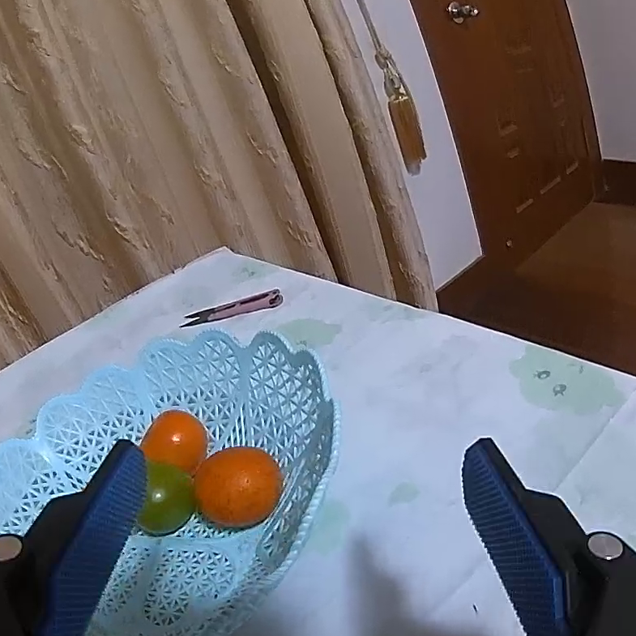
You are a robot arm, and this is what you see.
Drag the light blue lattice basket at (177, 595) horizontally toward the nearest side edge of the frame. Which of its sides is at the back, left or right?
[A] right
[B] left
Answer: [A]
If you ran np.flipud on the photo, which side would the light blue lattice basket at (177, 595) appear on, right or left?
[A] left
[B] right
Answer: [A]
